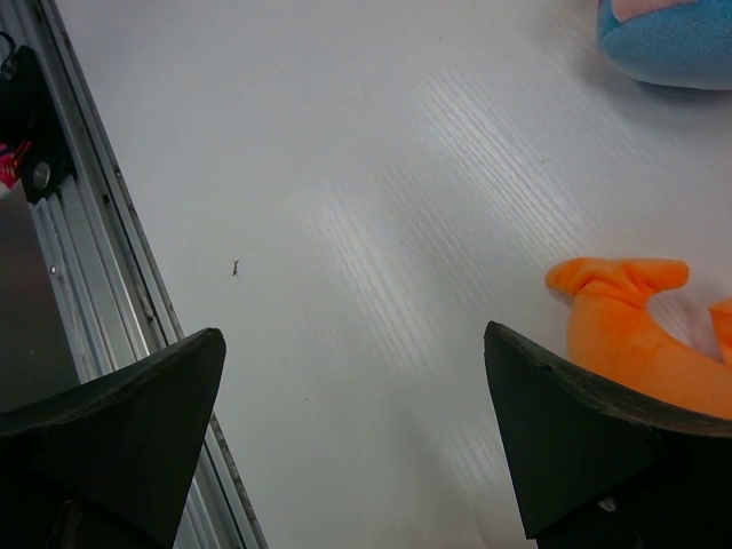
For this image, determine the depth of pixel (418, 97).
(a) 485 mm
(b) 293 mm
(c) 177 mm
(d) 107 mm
b
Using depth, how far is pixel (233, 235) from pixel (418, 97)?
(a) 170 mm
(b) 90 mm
a
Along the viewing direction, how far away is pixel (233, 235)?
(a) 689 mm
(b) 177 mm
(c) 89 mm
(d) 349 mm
d
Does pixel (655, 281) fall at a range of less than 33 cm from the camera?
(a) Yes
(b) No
a
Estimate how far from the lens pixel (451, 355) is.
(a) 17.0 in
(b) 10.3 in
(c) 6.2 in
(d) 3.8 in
b
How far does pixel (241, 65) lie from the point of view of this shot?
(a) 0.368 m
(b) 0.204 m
a
